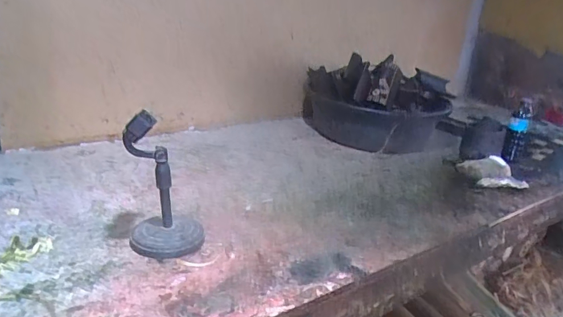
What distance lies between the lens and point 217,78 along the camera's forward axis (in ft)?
3.817

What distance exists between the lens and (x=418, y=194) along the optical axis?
96.5cm

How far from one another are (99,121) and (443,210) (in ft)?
2.613

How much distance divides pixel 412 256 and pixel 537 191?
53.4cm

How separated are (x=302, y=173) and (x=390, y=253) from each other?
33.6 cm

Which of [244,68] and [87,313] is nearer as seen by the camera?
[87,313]

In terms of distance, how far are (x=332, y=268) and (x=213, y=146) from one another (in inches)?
21.79

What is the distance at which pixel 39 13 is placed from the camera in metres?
0.837

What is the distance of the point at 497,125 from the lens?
1254mm

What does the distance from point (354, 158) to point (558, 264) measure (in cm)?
100.4

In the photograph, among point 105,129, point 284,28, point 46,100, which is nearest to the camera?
point 46,100

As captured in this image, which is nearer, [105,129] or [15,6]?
[15,6]

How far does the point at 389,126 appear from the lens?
117.9cm

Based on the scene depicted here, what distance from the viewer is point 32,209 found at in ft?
2.371

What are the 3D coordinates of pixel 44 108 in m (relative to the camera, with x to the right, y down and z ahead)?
(-0.508, -0.107, 0.937)

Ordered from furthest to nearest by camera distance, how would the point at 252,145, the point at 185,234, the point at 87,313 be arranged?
the point at 252,145
the point at 185,234
the point at 87,313

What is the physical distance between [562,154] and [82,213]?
4.879 ft

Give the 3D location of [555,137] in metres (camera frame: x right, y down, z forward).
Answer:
(1.071, -0.082, 1.643)

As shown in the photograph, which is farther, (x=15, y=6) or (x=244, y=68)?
(x=244, y=68)

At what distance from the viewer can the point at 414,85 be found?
1.326 meters

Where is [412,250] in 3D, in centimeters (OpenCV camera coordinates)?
(22.6, 15.9, 73.6)

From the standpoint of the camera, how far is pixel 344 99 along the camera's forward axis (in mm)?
1182

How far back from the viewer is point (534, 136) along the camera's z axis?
1627 millimetres
